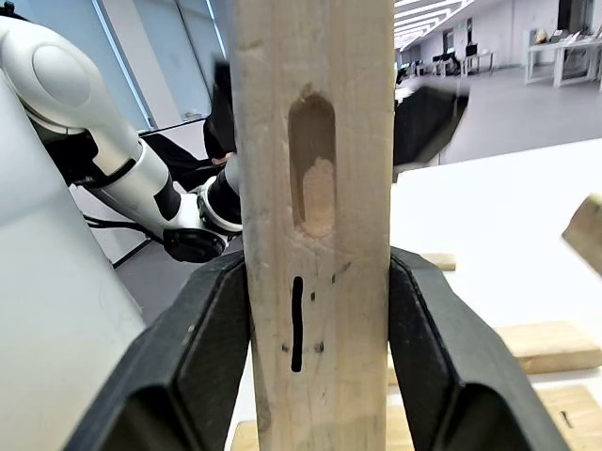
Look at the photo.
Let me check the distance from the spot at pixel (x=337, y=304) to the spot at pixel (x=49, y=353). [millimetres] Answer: Somewhere around 152 millimetres.
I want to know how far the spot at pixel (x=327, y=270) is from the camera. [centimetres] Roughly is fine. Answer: Estimated at 8 centimetres.
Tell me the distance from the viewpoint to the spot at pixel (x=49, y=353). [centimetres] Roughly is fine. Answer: About 14 centimetres.
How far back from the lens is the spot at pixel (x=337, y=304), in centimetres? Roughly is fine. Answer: Depth: 8 centimetres.
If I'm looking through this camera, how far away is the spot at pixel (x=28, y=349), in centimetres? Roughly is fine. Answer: That's 13 centimetres.
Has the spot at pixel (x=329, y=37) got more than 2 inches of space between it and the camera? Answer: yes
